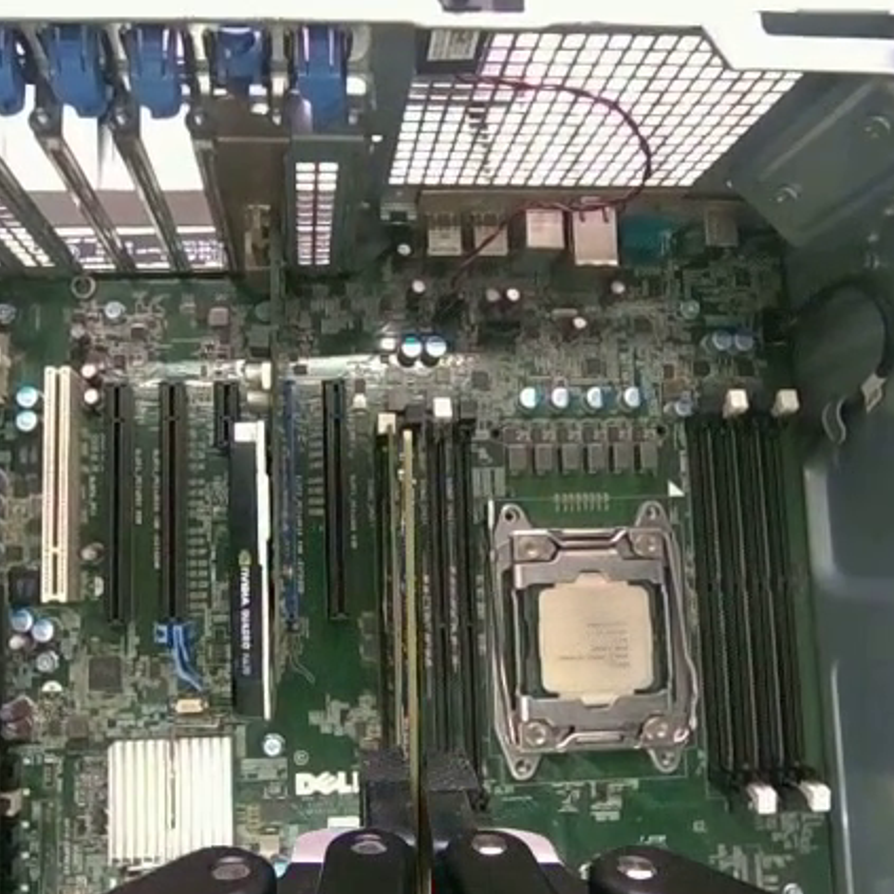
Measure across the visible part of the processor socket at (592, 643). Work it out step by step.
Actual size ≈ 8.2 cm
Endpoints: (591, 530), (594, 749)
Apparent size = √((594 − 591)² + (749 − 530)²) = 219 px
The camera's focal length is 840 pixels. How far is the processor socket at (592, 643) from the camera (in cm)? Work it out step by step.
Depth = focal length × actual size / apparent size = 840 × 8.2 / 219 = 31.5 cm
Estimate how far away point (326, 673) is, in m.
0.31
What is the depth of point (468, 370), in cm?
33.0
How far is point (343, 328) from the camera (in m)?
0.33
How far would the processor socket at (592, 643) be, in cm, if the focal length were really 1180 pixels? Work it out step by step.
Depth = focal length × actual size / apparent size = 1180 × 8.2 / 219 = 44.2 cm
